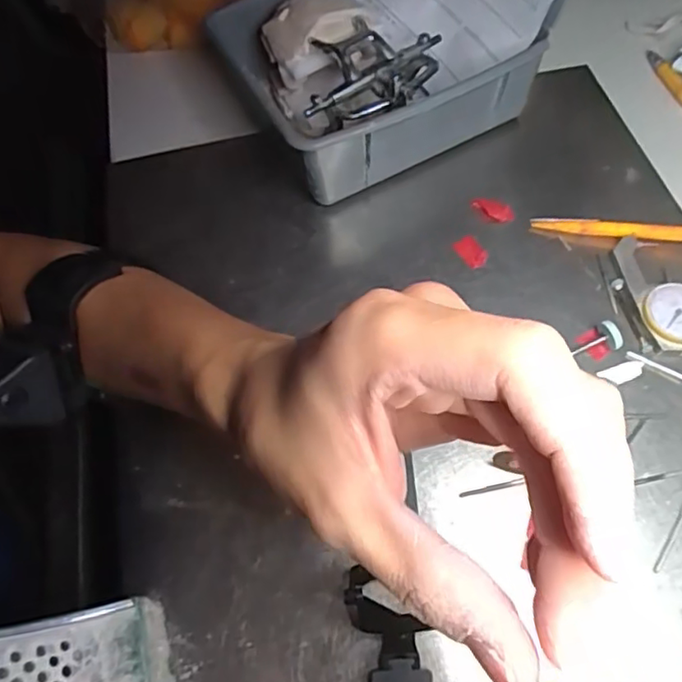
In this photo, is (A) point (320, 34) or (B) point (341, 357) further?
(A) point (320, 34)

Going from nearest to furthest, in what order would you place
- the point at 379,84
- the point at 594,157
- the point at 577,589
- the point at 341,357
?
the point at 577,589 < the point at 341,357 < the point at 379,84 < the point at 594,157

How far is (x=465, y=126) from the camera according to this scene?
39.0 centimetres

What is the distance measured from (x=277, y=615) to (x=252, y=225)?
0.24 meters

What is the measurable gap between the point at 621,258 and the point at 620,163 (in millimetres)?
83

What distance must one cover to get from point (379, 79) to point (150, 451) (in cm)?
25.4

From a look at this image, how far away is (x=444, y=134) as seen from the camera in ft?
1.27

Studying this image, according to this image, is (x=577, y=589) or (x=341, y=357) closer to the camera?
(x=577, y=589)

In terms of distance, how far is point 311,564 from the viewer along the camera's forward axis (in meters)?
0.29

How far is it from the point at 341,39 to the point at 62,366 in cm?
26.2

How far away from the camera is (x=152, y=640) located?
28.9cm

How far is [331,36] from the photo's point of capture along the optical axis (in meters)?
0.37

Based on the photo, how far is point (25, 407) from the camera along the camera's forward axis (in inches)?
10.13

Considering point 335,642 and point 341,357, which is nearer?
point 341,357

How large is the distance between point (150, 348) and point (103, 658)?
14.8 cm

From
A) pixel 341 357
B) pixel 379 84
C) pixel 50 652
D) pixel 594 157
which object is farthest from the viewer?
pixel 594 157

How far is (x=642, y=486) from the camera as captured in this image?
295mm

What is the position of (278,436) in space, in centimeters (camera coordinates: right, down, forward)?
(-1.6, 2.5, 16.4)

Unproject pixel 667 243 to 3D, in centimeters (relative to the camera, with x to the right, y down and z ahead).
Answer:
(20.4, -6.1, 35.9)

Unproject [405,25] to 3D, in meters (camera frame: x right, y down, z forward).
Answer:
(0.049, -0.235, 0.429)

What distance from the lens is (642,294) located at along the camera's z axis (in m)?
0.34

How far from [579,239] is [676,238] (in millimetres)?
57

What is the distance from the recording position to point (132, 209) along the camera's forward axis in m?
0.42
